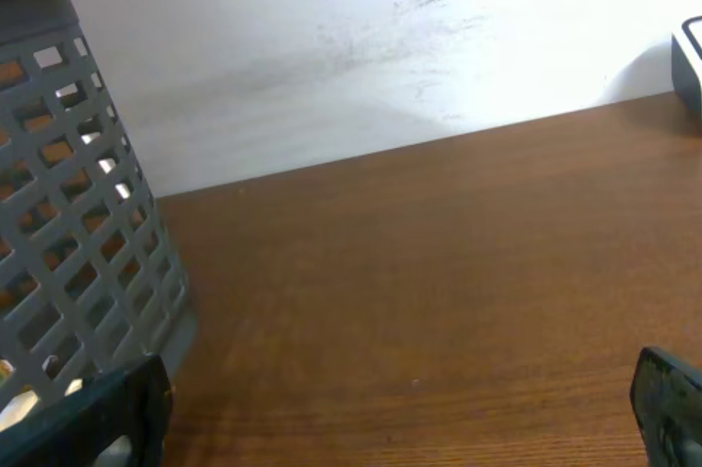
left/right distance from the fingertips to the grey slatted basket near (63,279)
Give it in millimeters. left by 196 mm
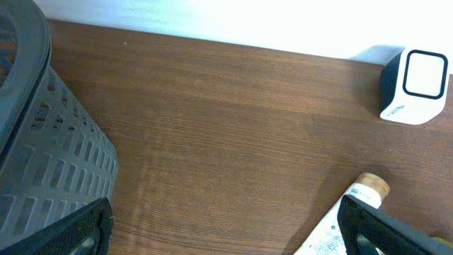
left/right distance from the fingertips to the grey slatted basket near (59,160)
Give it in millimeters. left by 163 mm
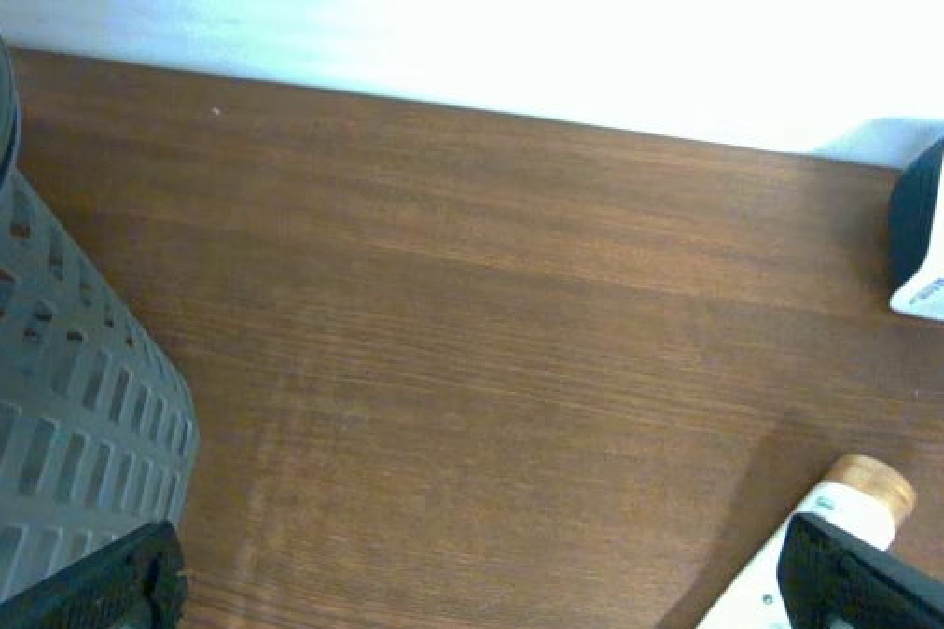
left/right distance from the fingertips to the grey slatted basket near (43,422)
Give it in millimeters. left by 163 mm
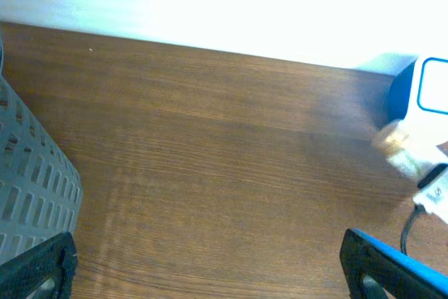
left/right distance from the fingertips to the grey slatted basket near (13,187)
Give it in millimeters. left by 162 mm
